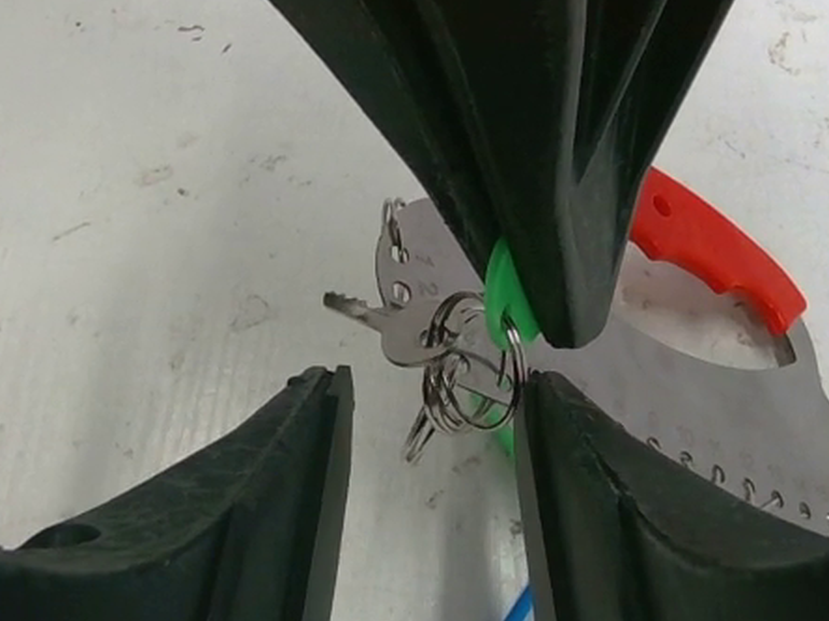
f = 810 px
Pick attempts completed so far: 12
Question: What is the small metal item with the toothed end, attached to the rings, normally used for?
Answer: Opening a lock

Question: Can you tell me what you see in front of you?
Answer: I see dark gripper fingers around a green tag and metal rings with a key, above a scuffed pale surface where a flat grey metal piece with a red grip lies.

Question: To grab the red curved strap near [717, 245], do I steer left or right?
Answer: Right.

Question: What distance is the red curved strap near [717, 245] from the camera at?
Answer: Approx. 23.9 cm.

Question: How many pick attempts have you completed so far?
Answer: 12 pick attempts

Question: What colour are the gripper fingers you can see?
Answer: Black

